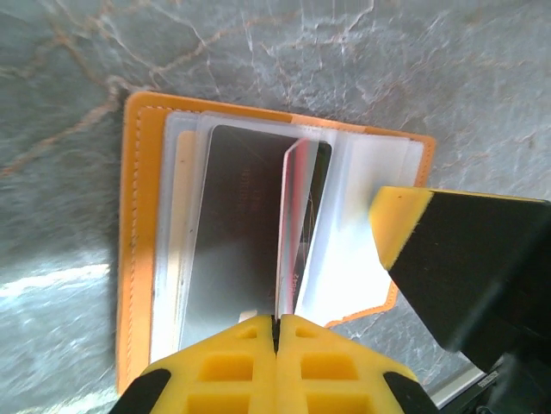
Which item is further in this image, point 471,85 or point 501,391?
point 471,85

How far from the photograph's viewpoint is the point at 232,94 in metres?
0.12

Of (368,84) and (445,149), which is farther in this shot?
(445,149)

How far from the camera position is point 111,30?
0.09m

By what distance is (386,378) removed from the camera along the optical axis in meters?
0.06

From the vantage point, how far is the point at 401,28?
0.15 metres

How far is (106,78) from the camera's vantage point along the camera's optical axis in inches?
3.68

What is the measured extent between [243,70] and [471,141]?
0.17 metres

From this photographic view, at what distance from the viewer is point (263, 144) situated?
0.12 m

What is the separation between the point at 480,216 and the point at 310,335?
73mm

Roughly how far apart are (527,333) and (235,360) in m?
0.10

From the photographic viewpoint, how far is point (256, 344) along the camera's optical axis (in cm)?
7.4

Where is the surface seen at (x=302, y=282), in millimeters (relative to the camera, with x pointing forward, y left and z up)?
(155, -14, -34)

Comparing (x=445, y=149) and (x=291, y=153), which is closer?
(x=291, y=153)

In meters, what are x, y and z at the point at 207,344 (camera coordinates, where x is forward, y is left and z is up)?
(0.074, 0.014, -0.030)

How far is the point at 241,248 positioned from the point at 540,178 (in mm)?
305

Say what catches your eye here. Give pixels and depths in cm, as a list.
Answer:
- silvery card [232, 233]: 12.6 cm

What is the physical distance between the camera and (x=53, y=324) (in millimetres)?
107
